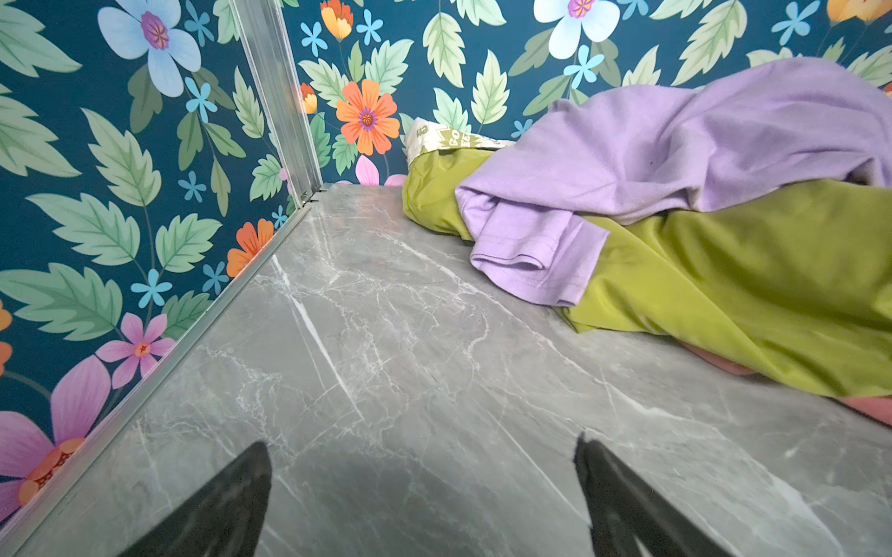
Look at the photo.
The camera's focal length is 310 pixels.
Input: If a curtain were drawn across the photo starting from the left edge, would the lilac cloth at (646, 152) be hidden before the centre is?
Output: No
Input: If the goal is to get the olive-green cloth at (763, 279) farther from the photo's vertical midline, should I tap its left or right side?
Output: Left
